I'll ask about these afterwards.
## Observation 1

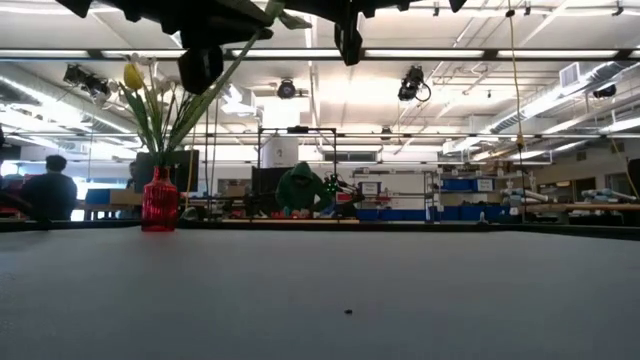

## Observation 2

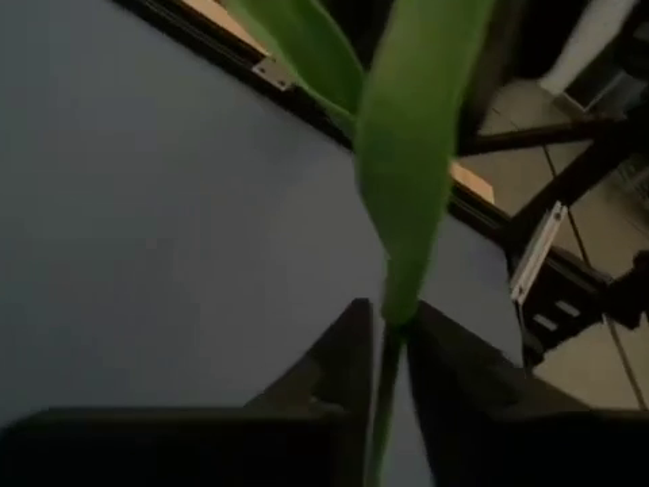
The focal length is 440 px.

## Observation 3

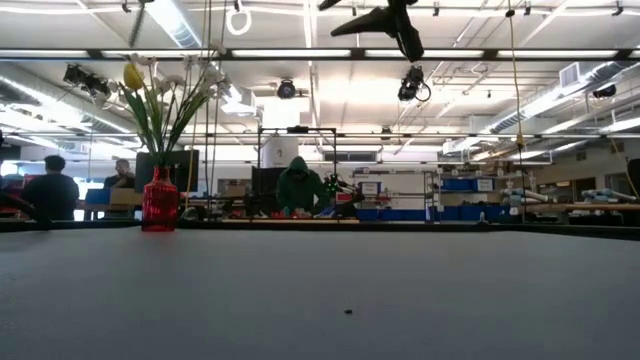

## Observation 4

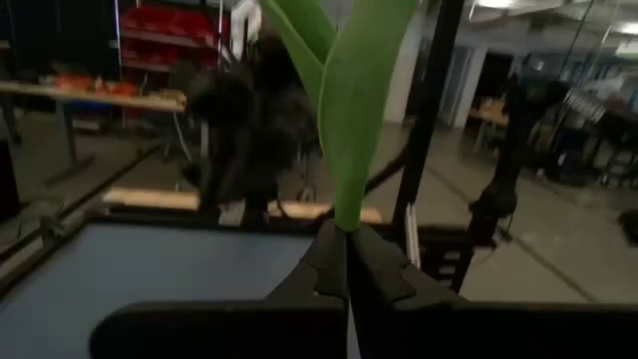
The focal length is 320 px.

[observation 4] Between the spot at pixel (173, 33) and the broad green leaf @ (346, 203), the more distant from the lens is the spot at pixel (173, 33).
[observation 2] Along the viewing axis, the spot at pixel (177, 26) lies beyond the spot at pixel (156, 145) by 15.3 centimeters.
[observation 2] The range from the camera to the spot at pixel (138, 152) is 42.1 centimeters.
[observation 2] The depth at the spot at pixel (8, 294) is 28.3 centimeters.
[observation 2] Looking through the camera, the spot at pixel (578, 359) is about 222.3 centimeters away.
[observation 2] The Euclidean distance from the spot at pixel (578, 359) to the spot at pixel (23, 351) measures 254.2 centimeters.
